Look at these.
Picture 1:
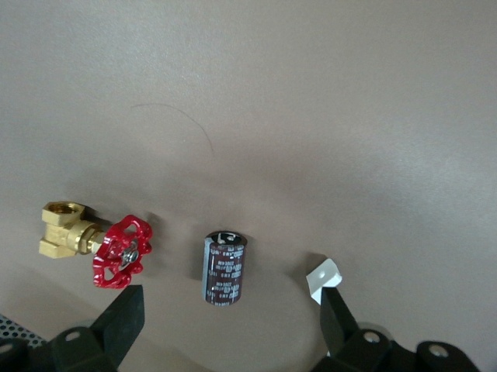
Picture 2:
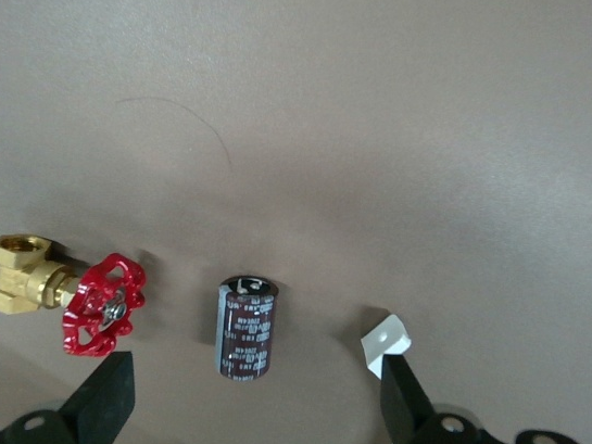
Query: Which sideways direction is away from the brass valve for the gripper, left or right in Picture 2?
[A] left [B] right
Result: [B]
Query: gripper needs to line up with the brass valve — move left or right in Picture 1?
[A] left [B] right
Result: [A]
